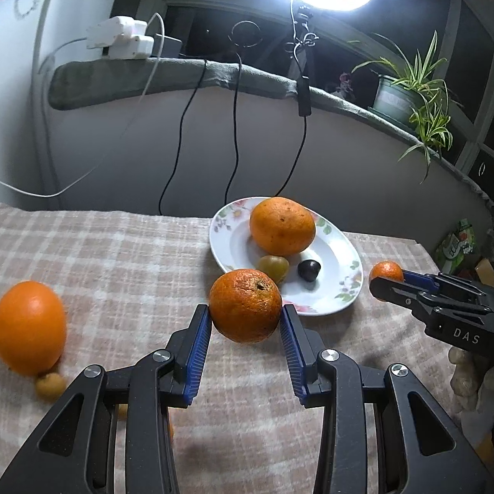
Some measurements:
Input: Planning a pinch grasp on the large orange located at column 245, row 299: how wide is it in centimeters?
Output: 3.5 centimeters.
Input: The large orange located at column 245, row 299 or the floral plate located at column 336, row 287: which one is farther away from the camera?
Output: The floral plate.
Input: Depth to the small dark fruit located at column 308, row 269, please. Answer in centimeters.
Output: 24.4 centimeters.
